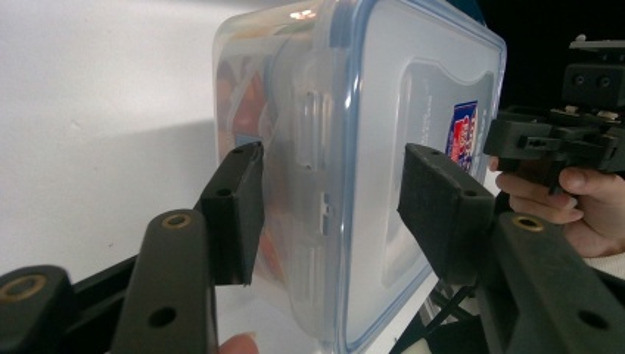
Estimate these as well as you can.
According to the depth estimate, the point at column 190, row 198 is 151 mm from the camera.
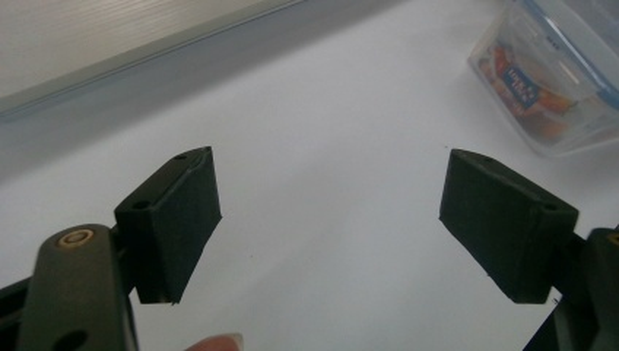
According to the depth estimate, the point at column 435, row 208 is 212 mm from the camera.
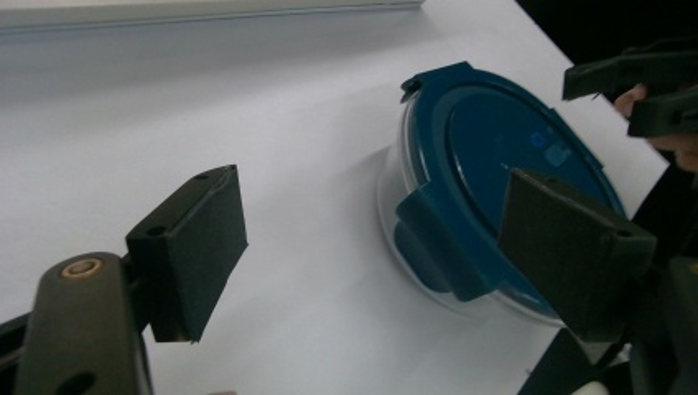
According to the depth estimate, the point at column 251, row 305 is 164 mm from the camera.
